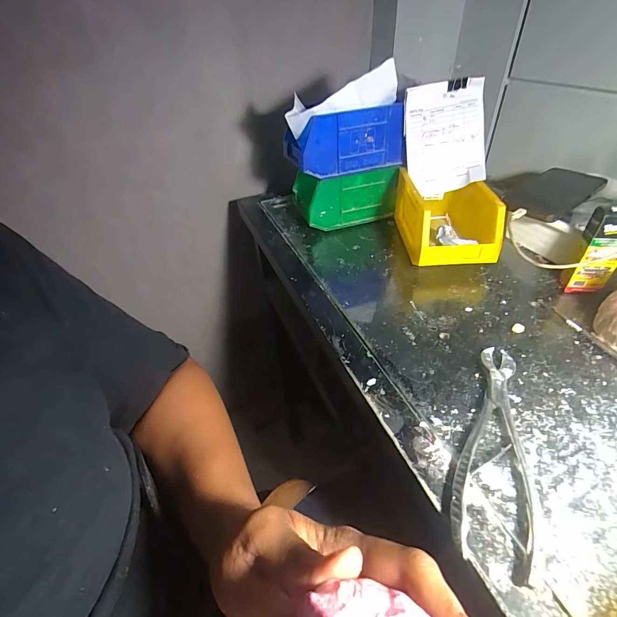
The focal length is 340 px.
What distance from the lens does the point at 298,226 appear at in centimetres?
58.2

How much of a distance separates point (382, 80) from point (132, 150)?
444 mm

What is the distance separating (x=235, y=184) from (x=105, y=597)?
68.6 centimetres

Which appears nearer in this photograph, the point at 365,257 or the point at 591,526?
the point at 591,526

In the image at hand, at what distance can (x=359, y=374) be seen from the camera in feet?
1.151

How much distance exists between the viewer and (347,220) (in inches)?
22.38

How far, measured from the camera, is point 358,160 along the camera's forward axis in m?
0.499

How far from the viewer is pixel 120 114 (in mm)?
575

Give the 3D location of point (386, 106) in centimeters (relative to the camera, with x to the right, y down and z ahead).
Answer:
(10.5, -27.2, 46.2)

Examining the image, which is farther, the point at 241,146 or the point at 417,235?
the point at 241,146

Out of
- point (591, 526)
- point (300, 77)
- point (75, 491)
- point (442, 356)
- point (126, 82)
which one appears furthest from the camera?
point (300, 77)

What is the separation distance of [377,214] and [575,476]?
1.423 ft

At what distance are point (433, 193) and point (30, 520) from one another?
558mm

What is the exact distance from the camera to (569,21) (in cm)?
65.4

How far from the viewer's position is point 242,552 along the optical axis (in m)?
0.176

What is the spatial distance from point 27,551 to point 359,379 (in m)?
0.265

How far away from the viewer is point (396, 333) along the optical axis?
0.387 metres

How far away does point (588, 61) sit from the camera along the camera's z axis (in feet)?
2.447

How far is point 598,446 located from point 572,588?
0.113m

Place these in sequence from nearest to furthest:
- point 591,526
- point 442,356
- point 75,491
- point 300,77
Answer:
1. point 75,491
2. point 591,526
3. point 442,356
4. point 300,77

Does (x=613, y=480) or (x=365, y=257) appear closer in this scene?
(x=613, y=480)

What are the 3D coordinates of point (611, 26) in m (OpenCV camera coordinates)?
(0.603, -0.561, 0.682)

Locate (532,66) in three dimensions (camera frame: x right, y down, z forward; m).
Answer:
(0.480, -0.518, 0.733)
